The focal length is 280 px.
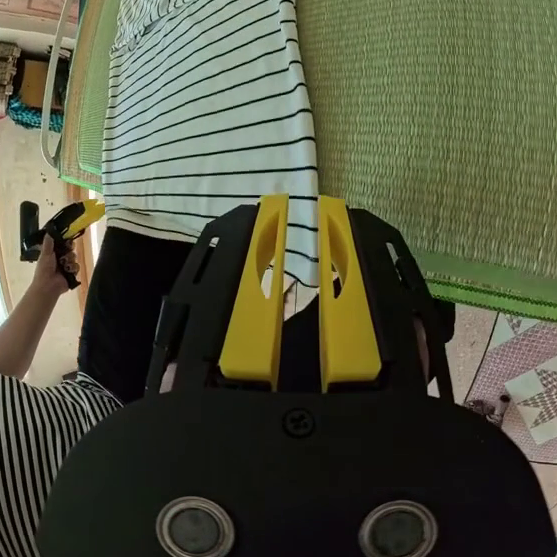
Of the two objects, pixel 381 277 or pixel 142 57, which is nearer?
pixel 381 277

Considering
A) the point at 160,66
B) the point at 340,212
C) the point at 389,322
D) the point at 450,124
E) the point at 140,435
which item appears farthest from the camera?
the point at 160,66

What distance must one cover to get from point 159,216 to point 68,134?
0.78m

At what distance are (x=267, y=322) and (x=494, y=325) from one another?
79.8cm

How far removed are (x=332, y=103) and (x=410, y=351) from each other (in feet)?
0.65

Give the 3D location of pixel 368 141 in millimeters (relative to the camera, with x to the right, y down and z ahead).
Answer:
(65, -97, 177)

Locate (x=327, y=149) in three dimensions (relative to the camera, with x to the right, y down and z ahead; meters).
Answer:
(0.039, -0.101, 0.201)

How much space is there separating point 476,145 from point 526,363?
0.77 m

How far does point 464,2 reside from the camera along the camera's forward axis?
97 mm

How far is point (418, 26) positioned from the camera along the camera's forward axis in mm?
124

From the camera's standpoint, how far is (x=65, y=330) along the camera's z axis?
282.7 cm

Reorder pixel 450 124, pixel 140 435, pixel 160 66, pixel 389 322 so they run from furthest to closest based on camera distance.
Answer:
pixel 160 66 > pixel 450 124 > pixel 389 322 > pixel 140 435

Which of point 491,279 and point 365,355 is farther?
point 491,279

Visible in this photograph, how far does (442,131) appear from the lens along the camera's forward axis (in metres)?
0.14

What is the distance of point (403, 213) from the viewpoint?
17.4 cm

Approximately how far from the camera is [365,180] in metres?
0.19

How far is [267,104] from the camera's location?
0.726 ft

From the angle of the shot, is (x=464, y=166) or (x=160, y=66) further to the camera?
(x=160, y=66)

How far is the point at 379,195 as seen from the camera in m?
0.18

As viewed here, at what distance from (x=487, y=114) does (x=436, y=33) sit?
69 mm

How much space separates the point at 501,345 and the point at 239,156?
79.3 centimetres

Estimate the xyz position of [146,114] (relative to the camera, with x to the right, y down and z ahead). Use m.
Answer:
(-0.218, -0.247, 0.364)

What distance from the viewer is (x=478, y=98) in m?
0.12
